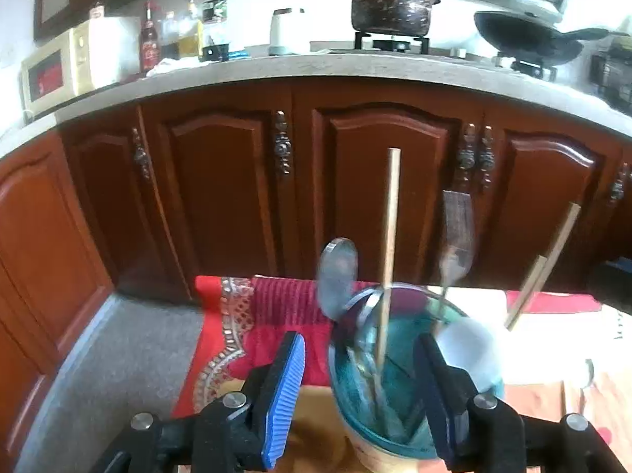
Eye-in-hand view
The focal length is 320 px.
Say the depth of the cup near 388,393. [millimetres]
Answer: 221 millimetres
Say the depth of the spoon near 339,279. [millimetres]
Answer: 178 millimetres
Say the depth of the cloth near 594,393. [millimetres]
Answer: 291 millimetres
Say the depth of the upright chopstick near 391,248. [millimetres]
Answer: 216 millimetres
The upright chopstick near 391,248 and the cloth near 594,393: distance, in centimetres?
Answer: 32.8 centimetres
